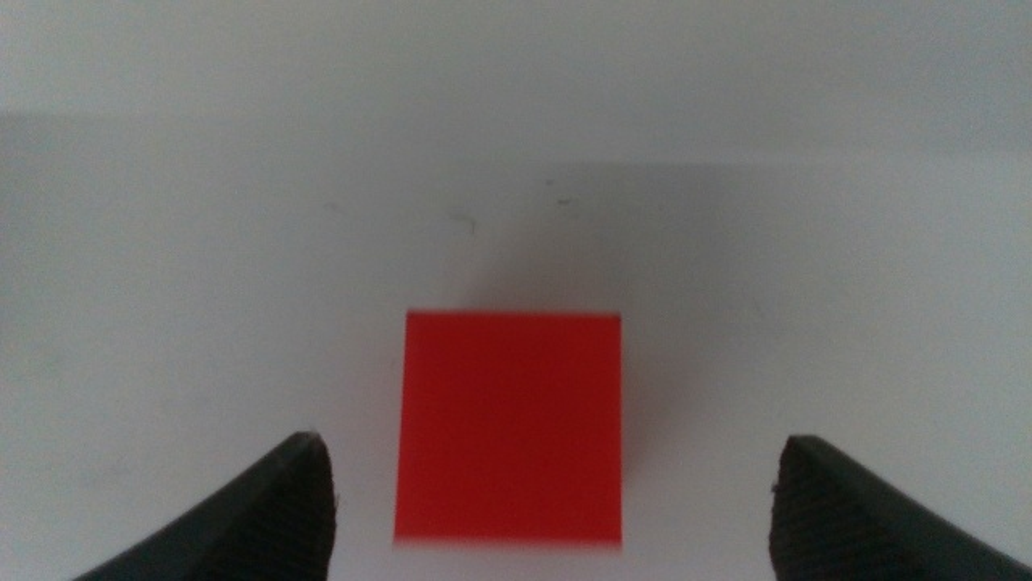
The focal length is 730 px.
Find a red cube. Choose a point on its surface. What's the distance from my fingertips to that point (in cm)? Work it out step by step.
Where the fingertips would meet: at (550, 491), depth ≈ 11.9 cm
Red cube: at (510, 405), depth ≈ 16.3 cm
Ahead = object depth - fingertip depth = 16.3 - 11.9 = 4.4 cm
Right of the fingertips ≈ -0.6 cm
Down from the fingertips ≈ -0.7 cm
Straight-line distance = sqrt(ahead^2 + right^2 + down^2) = sqrt(4.4^2 + (-0.6)^2 + (-0.7)^2) = 4.5 cm
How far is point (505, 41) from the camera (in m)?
0.232
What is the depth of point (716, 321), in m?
0.214
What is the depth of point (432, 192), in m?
0.223
